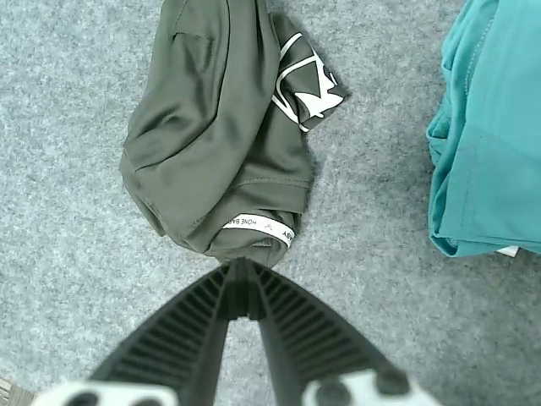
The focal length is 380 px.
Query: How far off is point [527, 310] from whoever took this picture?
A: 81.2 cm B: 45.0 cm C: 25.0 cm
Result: C
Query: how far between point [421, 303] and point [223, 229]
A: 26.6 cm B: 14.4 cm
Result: B
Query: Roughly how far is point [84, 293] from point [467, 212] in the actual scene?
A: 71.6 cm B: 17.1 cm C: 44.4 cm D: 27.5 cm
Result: D
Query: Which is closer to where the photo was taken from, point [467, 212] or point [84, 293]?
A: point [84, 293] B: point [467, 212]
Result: B
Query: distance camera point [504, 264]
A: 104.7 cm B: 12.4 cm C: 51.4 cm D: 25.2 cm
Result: D
